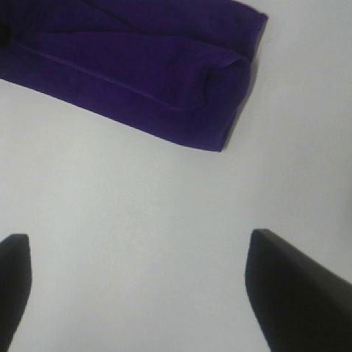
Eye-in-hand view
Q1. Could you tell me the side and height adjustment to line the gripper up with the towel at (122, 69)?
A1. Move 0.8 centimeters to the left and 2.8 centimeters up.

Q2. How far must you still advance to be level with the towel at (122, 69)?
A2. 27.6 centimeters along the approach axis.

